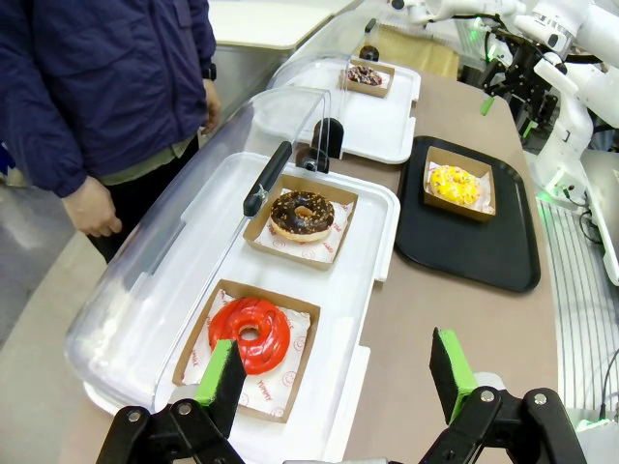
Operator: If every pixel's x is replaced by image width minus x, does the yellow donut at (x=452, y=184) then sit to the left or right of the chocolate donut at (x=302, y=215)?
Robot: left
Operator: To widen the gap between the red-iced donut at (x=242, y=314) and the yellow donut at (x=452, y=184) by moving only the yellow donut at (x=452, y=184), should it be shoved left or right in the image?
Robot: right
